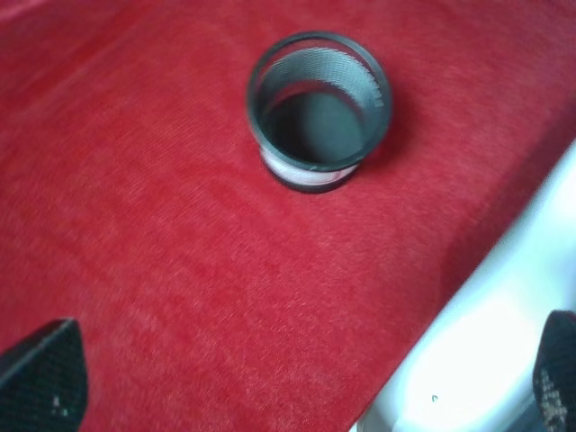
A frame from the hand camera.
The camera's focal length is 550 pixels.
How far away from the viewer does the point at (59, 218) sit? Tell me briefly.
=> In this image, the depth of the point at (59, 218) is roughly 42.0 cm.
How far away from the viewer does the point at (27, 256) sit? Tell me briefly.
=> In this image, the depth of the point at (27, 256) is roughly 41.6 cm.
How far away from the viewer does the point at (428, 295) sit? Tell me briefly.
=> In this image, the depth of the point at (428, 295) is roughly 41.5 cm.
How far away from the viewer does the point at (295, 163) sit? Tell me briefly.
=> In this image, the depth of the point at (295, 163) is roughly 35.6 cm.
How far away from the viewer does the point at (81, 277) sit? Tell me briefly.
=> In this image, the depth of the point at (81, 277) is roughly 41.4 cm.
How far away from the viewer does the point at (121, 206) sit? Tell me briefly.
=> In this image, the depth of the point at (121, 206) is roughly 42.2 cm.
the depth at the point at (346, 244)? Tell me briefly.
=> The distance from the camera to the point at (346, 244) is 42.0 cm.
